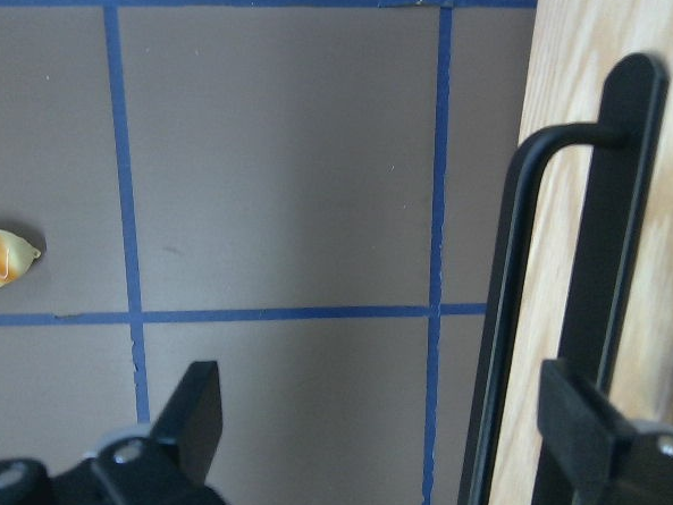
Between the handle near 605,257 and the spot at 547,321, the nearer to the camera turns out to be the handle near 605,257.
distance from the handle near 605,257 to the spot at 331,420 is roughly 32 cm
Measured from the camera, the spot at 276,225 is 42 cm away.
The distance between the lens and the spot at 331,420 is 45 cm.
